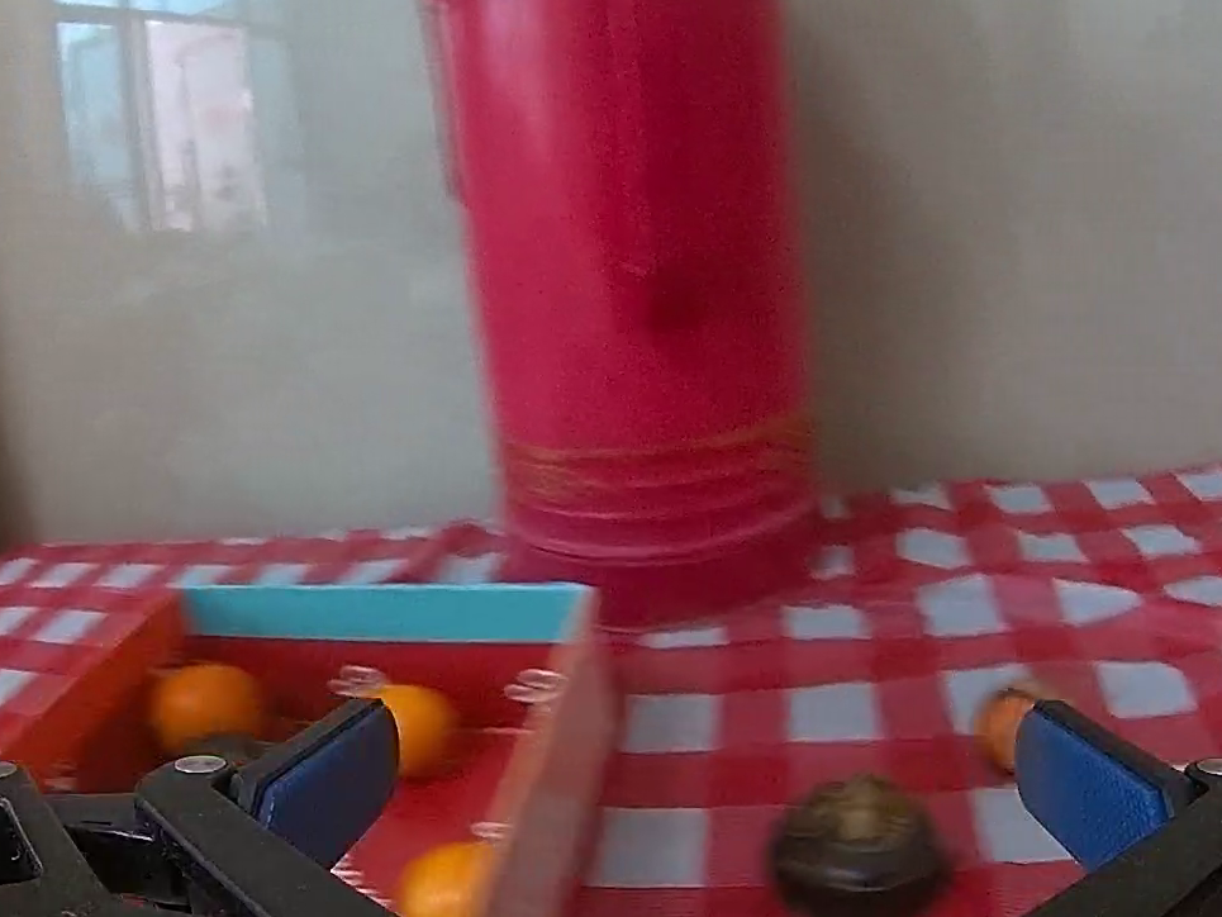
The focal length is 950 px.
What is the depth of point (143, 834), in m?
0.08
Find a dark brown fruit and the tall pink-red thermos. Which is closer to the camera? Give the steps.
Dark brown fruit: at (855, 856), depth ≈ 21.9 cm
Tall pink-red thermos: at (640, 199), depth ≈ 30.6 cm
Comparison: 21.9 < 30.6
Closer: dark brown fruit
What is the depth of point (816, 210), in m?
0.47
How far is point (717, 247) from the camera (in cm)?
33.3
